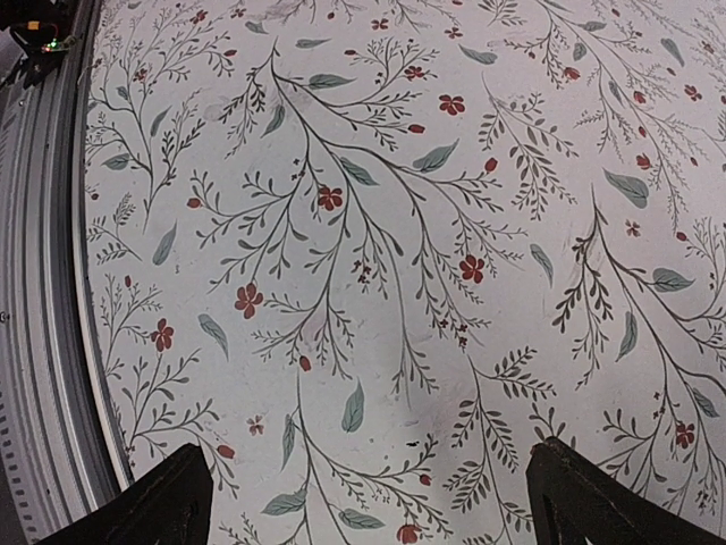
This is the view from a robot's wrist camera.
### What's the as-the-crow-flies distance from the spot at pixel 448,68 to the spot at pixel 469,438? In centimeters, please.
Approximately 22.2 cm.

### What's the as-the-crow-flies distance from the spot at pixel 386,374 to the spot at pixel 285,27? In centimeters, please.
Approximately 26.3 cm.

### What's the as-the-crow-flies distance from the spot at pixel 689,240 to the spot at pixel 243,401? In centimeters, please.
Approximately 27.9 cm.

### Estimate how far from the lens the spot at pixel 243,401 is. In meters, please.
The camera is 0.196 m from the spot at pixel 243,401.

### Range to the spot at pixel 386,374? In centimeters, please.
It's roughly 18.9 cm from the lens.

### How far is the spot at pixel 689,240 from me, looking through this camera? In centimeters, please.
It's about 17.8 cm away.

